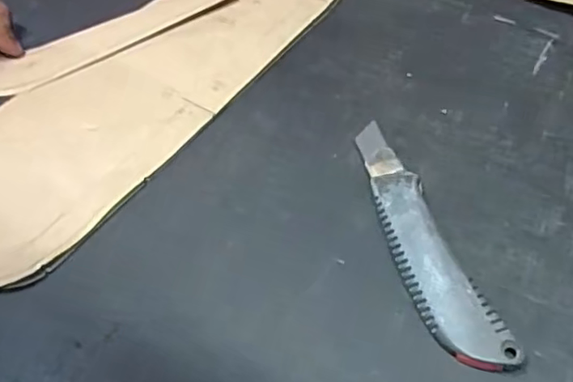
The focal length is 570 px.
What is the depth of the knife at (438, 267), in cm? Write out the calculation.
Edge pixels: (356, 137), (499, 373)
Physical span parallel to the image plane: about 15.9 cm
Span in pixels = sqrt((499 - 356)^2 + (373 - 137)^2) = 276 px
Depth = focal length * physical span / span in pixels = 570 * 15.9 / 276 = 32.8 cm
